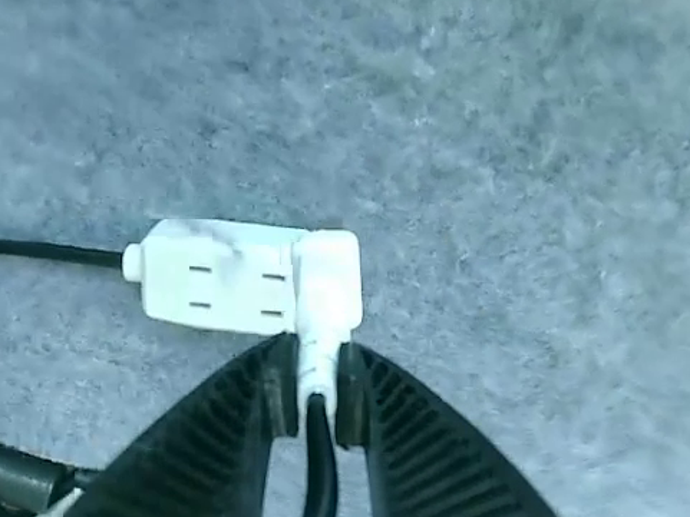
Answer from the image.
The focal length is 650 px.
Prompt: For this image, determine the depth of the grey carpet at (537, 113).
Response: about 0.18 meters

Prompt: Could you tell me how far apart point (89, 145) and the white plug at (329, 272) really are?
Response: about 0.10 meters

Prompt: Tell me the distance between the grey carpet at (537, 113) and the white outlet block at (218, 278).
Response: about 0.10 meters

